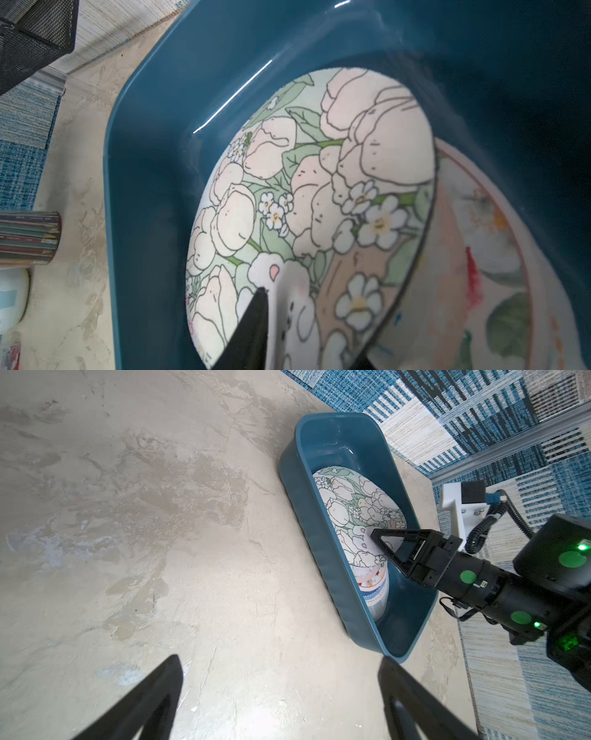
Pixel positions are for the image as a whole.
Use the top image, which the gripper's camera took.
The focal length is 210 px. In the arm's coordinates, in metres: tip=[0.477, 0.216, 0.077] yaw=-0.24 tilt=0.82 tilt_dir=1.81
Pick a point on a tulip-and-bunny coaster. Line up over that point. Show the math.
Tulip-and-bunny coaster: at (303, 191)
Going straight down, the gripper lands at: (293, 301)
Gap right in the image ≈ 0.000 m
Gap up in the image ≈ 0.050 m
Image right, in the arm's axes = (cos(yaw), sin(yaw)) = (cos(-0.24), sin(-0.24)) = (0.971, -0.238)
Image up, in the arm's axes = (-sin(yaw), cos(yaw)) = (0.238, 0.971)
Move = gap right × image right + gap up × image up = 0.000 × (0.971, -0.238) + 0.050 × (0.238, 0.971) = (0.012, 0.049) m
Goal = tip + move = (0.477, 0.216) + (0.012, 0.049) = (0.489, 0.265) m
Length of the move = √(0.012² + 0.049²) = 0.050 m
Lined up before moving (within 0.02 m)? 0.050 ≥ 0.02, so no
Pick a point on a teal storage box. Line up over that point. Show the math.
Teal storage box: at (159, 160)
Going straight down, the gripper lands at: (293, 301)
Gap right in the image ≈ -0.153 m
Gap up in the image ≈ 0.093 m
Image right, in the arm's axes = (cos(yaw), sin(yaw)) = (cos(-0.24), sin(-0.24)) = (0.971, -0.238)
Image up, in the arm's axes = (-sin(yaw), cos(yaw)) = (0.238, 0.971)
Move = gap right × image right + gap up × image up = -0.153 × (0.971, -0.238) + 0.093 × (0.238, 0.971) = (-0.126, 0.127) m
Goal = tip + move = (0.477, 0.216) + (-0.126, 0.127) = (0.351, 0.343) m
Length of the move = √((-0.126)² + 0.127²) = 0.179 m
Lined up before moving (within 0.02 m)? 0.179 ≥ 0.02, so no
